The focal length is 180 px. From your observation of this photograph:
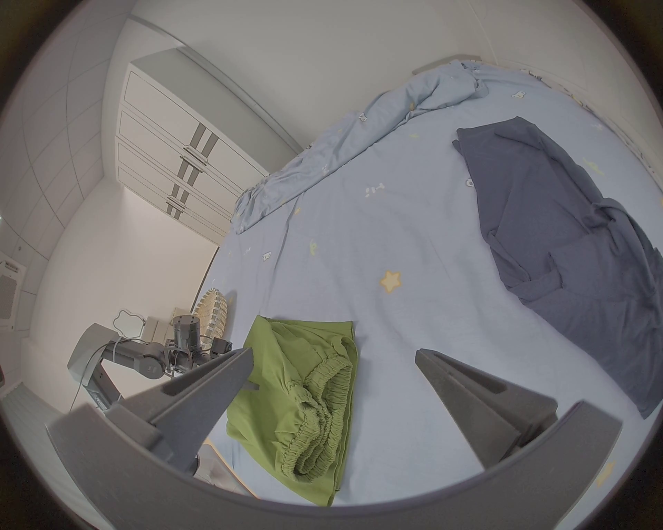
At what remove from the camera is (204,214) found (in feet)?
5.564

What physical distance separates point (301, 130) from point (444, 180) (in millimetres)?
1567

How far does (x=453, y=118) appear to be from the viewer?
34.3 cm

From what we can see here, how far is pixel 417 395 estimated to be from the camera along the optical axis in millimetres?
168

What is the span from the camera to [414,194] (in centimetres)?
31.6

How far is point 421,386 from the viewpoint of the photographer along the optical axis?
17.1 centimetres

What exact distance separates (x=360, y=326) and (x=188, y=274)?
130.60 inches

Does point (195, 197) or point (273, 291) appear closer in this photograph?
point (273, 291)

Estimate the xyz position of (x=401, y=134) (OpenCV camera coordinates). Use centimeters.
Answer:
(21.8, -40.5, 45.5)

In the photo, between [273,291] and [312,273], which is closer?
[312,273]

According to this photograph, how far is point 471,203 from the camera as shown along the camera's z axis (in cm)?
23.2

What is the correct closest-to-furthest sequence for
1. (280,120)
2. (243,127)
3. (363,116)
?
(363,116) → (243,127) → (280,120)

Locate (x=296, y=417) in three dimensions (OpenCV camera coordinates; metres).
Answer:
(-0.051, 0.221, 0.209)

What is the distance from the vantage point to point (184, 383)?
48 mm

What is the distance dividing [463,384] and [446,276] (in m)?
0.200

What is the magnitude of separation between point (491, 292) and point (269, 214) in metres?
0.836

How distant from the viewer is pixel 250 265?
64.7 cm

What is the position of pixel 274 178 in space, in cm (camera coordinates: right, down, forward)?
(-28.5, -43.2, 81.8)

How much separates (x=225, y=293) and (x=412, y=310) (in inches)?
29.26

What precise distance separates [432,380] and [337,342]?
0.185 metres

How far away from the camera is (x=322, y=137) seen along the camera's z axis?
0.718 m

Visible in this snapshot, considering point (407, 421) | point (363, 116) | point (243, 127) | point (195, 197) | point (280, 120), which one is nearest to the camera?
point (407, 421)

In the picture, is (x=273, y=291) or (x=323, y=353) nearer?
(x=323, y=353)
